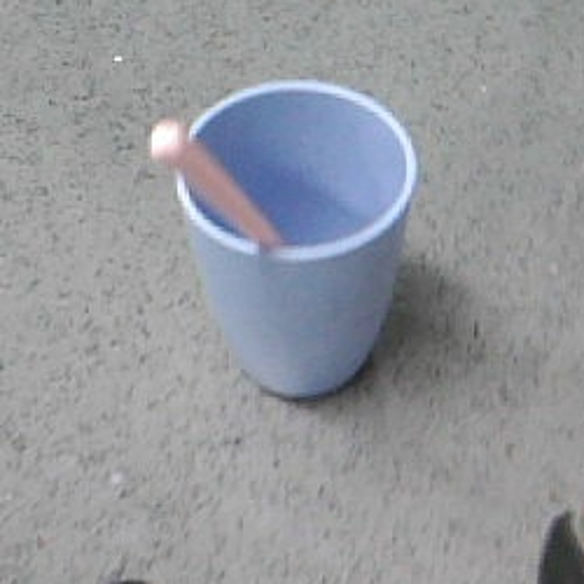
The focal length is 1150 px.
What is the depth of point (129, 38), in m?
0.570
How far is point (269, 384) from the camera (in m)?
0.437
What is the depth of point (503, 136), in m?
0.534
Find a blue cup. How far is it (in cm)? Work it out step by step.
Pixel: (318, 153)
Endpoints: (255, 377), (318, 83)
Span in pixels = √((318 - 255)² + (377 - 83)²) = 301 px
True span ≈ 11.1 cm
Depth = focal length × true span / span in pixels = 1150 × 11.1 / 301 = 42.4 cm
